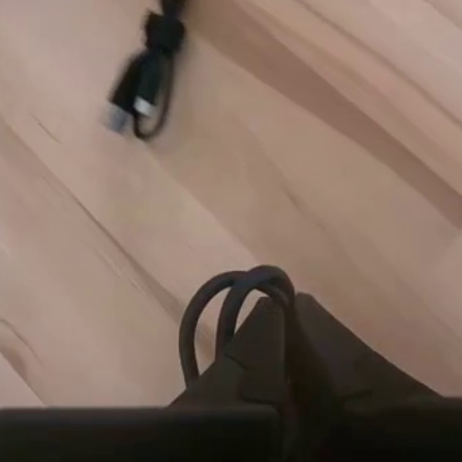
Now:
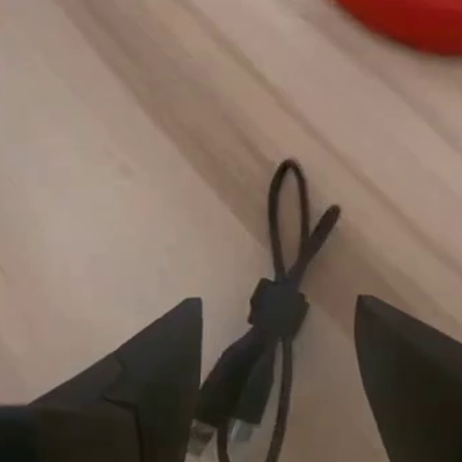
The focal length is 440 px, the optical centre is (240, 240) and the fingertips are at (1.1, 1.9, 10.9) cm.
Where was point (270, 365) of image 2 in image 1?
[158, 66]
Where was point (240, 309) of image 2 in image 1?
[137, 37]
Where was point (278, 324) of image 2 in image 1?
[163, 42]
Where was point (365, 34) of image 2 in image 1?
out of view
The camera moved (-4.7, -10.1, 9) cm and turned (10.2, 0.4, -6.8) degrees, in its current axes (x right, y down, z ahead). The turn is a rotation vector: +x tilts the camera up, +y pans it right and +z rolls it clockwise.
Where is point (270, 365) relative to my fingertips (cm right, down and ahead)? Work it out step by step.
In image 1: (158, 66)
Lens distortion: small
Corrected for the turn = (158, 66) rotated by (-10.2, -0.4, 6.8) degrees = (175, 143)
Shift in y = 143 - 365 = -222 px
Pixels from centre = 143 - 240 = -97 px
Depth = (focal length · move down - pixels from centre · move ahead) / shift = (440 · (-10.1) - (-97) · 9) / (-222) = (-4444 - (-873)) / (-222) = -3571 / (-222) = 16.1 cm
Right of the camera = (x - centre x) · depth / focal length = (270 - 240) · 16.1 / 440 = 1.1 cm
Down from the camera = (y - centre y) · depth / focal length = (365 - 240) · 16.1 / 440 = 4.6 cm
From the fingertips = (right, down, depth) - fingertips = (1.1, 4.6, 16.1) - (1.1, 1.9, 10.9) = (0.0, 2.7, 5.2) cm
Between the fingers? no
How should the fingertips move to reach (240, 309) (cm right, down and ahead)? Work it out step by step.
In image 1: (137, 37)
Lens distortion: small
Corrected for the turn = (137, 37) rotated by (-10.2, -0.4, 6.8) degrees = (159, 115)
Shift in y = 115 - 309 = -194 px
Pixels from centre = 115 - 240 = -125 px
Depth = (focal length · move down - pixels from centre · move ahead) / shift = (440 · (-10.1) - (-125) · 9) / (-194) = (-4444 - (-1125)) / (-194) = -3319 / (-194) = 17.1 cm
Right of the camera = (x - centre x) · depth / focal length = (240 - 240) · 17.1 / 440 = 0.0 cm
Down from the camera = (y - centre y) · depth / focal length = (309 - 240) · 17.1 / 440 = 2.7 cm
From the fingertips = (right, down, depth) - fingertips = (0.0, 2.7, 17.1) - (1.1, 1.9, 10.9) = (-1.1, 0.8, 6.2) cm
Between the fingers? no
